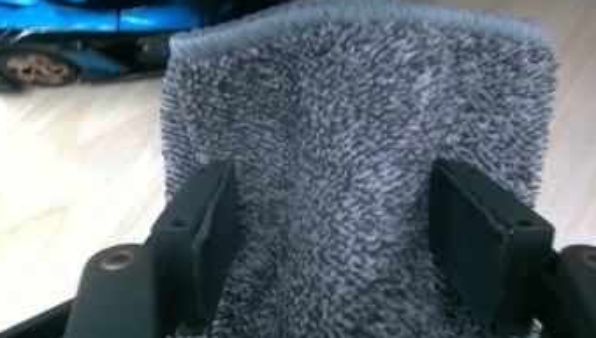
Estimate how far from the lens point <197, 279> is.
(1) 7 cm
(2) 13 cm
Answer: 1
So how much further back is point <558, 32> than point <375, 95>, then?
(1) 1 cm
(2) 3 cm
(3) 5 cm
(4) 2 cm
Answer: 3
Compute the depth of the grey cloth at <354, 129> in camera coordinates.
(1) 9 cm
(2) 4 cm
(3) 6 cm
(4) 2 cm
Answer: 1
distance camera point <27, 259>
(1) 34 cm
(2) 20 cm
(3) 11 cm
Answer: 3
Depth of point <312, 205> from the viewer?
(1) 9 cm
(2) 14 cm
Answer: 1
point <370, 301> further than 10 cm from cam
(1) Yes
(2) No
Answer: 2
Where along the depth axis is point <385, 314>, counting from the camera?
(1) 17 cm
(2) 8 cm
(3) 4 cm
(4) 2 cm
Answer: 2
